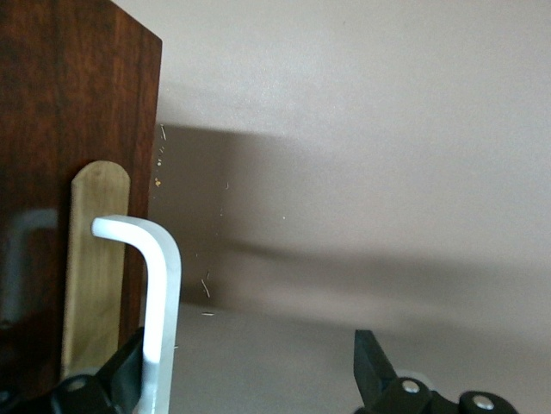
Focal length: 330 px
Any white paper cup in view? no
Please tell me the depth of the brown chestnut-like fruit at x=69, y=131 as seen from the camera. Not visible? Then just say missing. missing
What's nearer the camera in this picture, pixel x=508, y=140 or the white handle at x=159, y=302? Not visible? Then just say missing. the white handle at x=159, y=302
